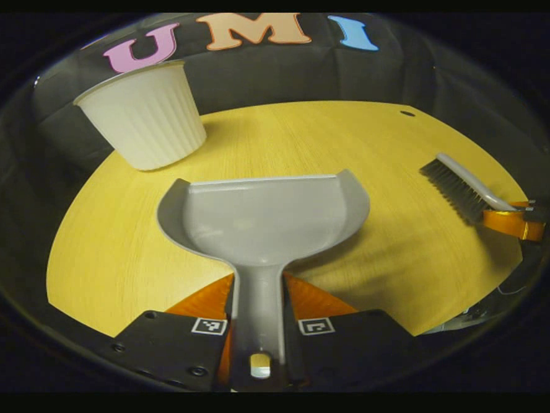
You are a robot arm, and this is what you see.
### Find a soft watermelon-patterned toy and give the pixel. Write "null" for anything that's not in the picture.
null

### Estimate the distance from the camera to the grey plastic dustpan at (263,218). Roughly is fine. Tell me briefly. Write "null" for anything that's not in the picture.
Approximately 0.19 m.

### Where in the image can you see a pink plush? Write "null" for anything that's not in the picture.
null

